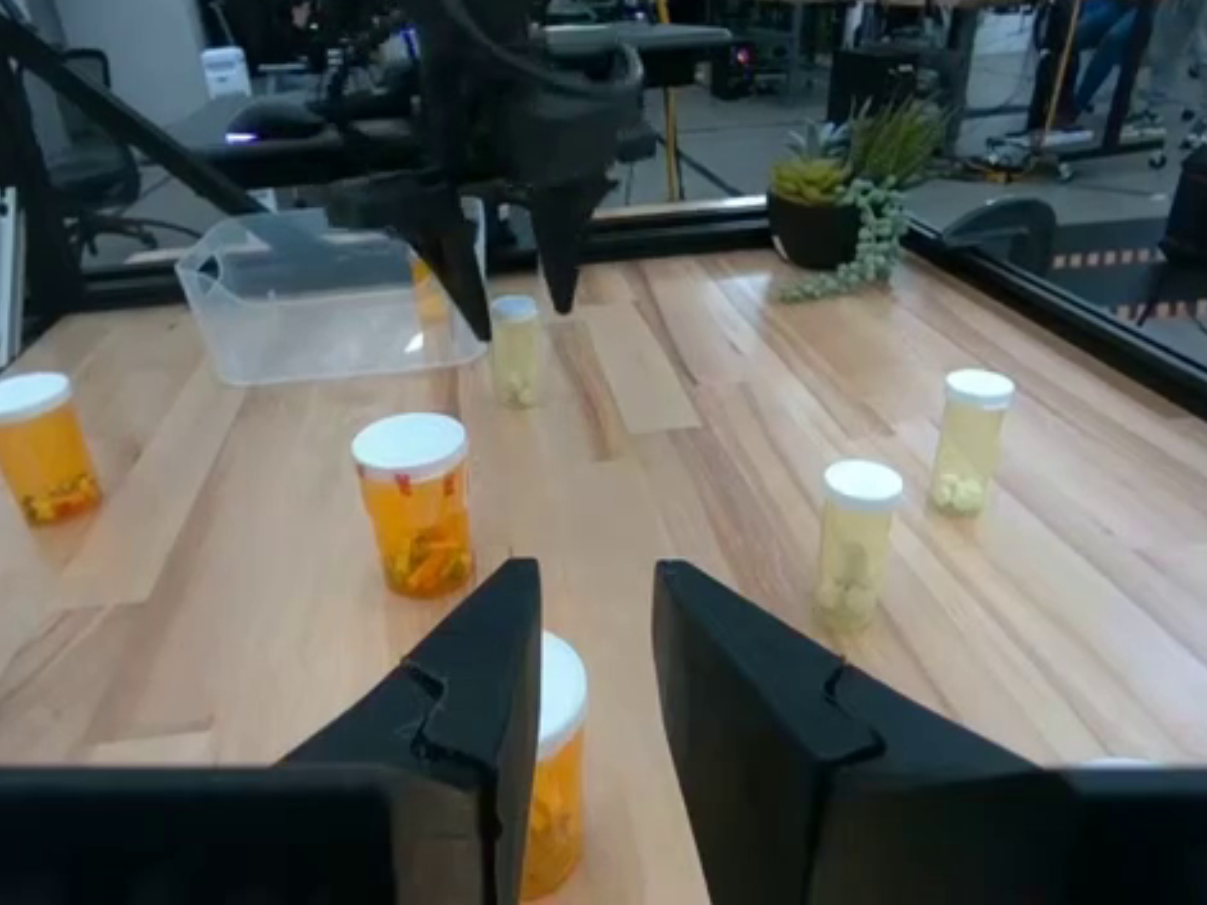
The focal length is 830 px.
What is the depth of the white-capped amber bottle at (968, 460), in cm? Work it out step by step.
Real size ≈ 6.7 cm
Edges: (960, 514), (982, 370)
Size in pixels = √((982 − 960)² + (514 − 370)²) = 146 px
Distance = focal length × real size ÷ size in pixels = 830 × 6.7 ÷ 146 = 38.1 cm
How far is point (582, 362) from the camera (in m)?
0.545
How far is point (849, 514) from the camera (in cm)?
29.1
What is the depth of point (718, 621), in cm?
8.6
